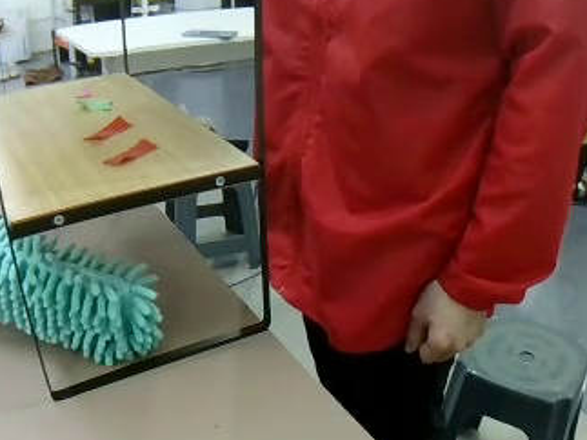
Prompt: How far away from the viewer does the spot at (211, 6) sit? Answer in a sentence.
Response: Its depth is about 5.02 m.

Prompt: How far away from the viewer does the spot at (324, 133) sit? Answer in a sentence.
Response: Its depth is about 0.70 m.

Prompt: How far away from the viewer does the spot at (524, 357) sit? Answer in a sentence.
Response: Its depth is about 1.27 m.

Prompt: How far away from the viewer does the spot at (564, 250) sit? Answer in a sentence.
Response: Its depth is about 2.56 m.

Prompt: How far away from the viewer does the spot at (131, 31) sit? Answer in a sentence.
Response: Its depth is about 2.11 m.

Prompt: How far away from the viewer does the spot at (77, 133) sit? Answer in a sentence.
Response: Its depth is about 0.62 m.

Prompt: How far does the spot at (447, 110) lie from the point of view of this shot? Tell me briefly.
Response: Somewhere near 0.62 m.

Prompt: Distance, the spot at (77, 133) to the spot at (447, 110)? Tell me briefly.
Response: Straight line: 0.36 m.

